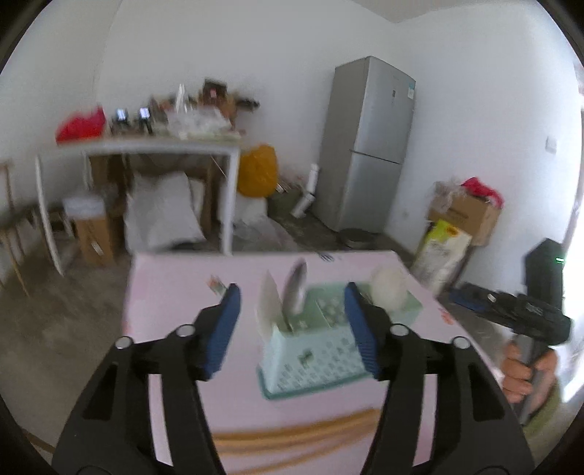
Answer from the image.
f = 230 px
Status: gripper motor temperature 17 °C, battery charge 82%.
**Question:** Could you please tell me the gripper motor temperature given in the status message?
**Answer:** 17 °C

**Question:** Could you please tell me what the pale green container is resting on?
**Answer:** It is resting on the light-coloured table.

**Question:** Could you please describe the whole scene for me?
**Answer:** A pale green container with several utensil-like items in it stands on a light table, with black gripper parts in the foreground. Behind it are a cluttered white table and a tall grey cabinet-like appliance against pale walls. Another dark gripper held by a hand is visible at the right.

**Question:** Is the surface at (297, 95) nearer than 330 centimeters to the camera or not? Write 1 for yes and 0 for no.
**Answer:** 1

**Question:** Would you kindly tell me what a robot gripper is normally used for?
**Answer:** It is normally used for grasping and moving objects.

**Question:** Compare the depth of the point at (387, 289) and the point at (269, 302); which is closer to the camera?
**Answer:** In the depth comparison of the point at (387, 289) and the point at (269, 302), the closer one is the point at (269, 302).

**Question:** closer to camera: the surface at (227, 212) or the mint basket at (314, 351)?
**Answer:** Of the surface at (227, 212) and the mint basket at (314, 351), the one in front from the camera's view is the mint basket at (314, 351).

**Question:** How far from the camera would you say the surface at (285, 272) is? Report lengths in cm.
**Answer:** The estimated depth of the surface at (285, 272) from the camera is 50.2 centimeters.

